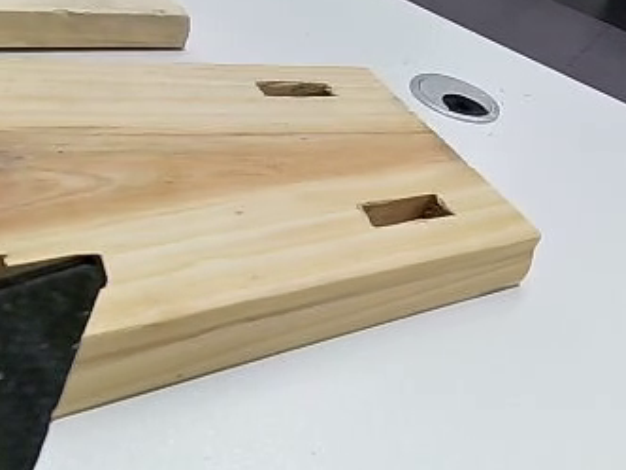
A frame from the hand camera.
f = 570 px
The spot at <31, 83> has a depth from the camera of 0.214 m.
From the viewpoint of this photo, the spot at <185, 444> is 0.146 m away.
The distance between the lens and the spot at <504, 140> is 0.319 m.
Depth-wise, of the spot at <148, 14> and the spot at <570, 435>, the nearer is the spot at <570, 435>.
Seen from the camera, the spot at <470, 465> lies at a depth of 0.156 m.
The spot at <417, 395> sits 0.170 m from the camera.
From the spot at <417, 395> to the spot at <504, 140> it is 0.198 m.
